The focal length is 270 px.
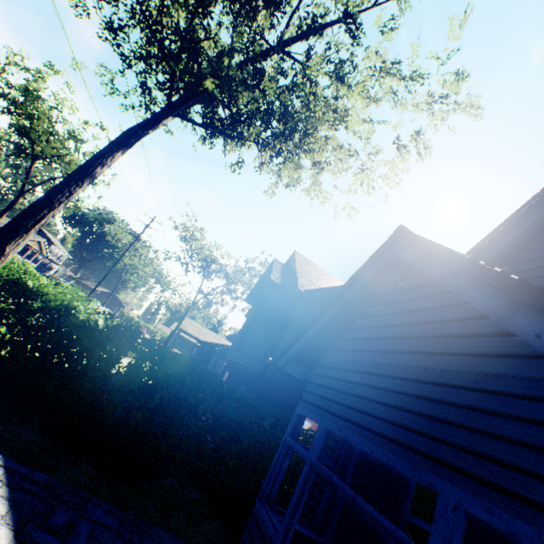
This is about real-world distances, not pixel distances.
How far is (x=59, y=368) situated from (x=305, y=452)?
590 centimetres

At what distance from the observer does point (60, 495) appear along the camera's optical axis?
3.81 metres

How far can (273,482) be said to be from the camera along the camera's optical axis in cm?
446

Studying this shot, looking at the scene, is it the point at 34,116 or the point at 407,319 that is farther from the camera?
the point at 34,116

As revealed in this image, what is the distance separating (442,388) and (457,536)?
1.10 metres

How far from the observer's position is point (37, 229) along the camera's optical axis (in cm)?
689

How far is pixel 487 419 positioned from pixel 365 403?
150cm

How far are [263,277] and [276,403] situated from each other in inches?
273

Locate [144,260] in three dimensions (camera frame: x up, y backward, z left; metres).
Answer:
(3.21, -76.00, 35.74)

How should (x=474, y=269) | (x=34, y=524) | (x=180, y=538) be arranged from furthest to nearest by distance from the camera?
(x=180, y=538)
(x=34, y=524)
(x=474, y=269)

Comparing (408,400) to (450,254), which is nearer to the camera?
(450,254)

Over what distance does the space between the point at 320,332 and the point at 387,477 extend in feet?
11.5

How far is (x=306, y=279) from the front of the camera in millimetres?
14367

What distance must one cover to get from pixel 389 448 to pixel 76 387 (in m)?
6.73

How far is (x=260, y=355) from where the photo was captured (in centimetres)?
1181

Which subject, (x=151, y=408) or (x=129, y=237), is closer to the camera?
(x=151, y=408)

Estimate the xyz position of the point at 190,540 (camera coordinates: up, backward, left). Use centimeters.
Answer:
(-435, -441, 132)

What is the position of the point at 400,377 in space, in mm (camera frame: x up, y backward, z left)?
(-1249, -3211, -1520)

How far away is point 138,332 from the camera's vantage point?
7.76 metres

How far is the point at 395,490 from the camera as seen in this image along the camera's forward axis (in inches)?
216

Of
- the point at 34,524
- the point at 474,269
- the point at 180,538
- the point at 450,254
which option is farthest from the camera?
the point at 180,538

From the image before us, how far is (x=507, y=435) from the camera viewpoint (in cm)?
201

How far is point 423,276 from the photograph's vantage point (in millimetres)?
3871
